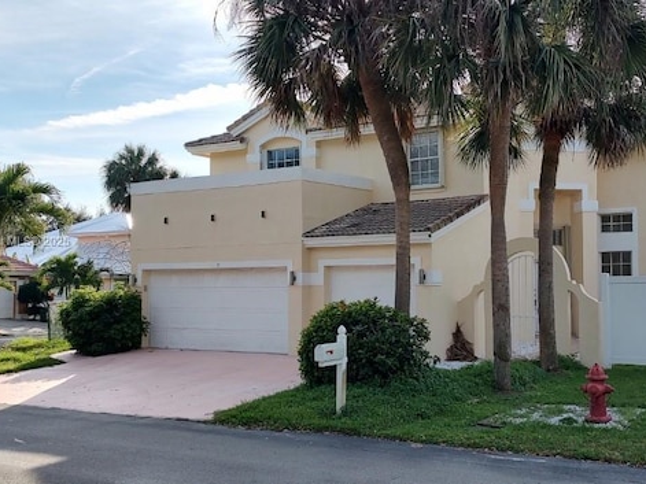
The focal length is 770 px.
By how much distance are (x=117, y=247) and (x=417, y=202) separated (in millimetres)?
17172

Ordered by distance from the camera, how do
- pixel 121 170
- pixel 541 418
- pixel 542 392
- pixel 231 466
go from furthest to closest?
pixel 121 170
pixel 542 392
pixel 541 418
pixel 231 466

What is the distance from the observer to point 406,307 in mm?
13245

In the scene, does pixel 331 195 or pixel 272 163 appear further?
pixel 272 163

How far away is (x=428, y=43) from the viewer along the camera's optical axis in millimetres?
11610

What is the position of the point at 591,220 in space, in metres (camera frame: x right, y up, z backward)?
(7.50, 0.61, -21.48)

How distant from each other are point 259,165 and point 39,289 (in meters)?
20.1

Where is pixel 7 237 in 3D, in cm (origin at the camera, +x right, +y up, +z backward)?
(-912, 12, -2253)

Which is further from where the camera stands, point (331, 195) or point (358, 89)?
point (331, 195)

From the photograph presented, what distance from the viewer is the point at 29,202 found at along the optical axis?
835 inches

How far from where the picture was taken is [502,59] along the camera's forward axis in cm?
1121

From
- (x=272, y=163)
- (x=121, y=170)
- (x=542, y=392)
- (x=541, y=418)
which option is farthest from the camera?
(x=121, y=170)

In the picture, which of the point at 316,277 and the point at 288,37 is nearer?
the point at 288,37

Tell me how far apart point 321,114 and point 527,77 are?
4.12 m

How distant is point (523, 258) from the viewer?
17.8m

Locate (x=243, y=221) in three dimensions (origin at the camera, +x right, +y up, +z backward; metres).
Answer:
(-1.96, 0.51, -19.13)

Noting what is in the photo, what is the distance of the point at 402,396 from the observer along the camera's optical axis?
458 inches

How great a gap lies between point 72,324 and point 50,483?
477 inches

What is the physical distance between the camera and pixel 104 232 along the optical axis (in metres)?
34.6

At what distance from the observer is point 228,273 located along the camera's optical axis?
770 inches

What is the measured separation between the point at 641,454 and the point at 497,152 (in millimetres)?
5629

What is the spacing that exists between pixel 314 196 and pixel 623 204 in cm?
948

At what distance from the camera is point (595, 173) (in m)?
22.0
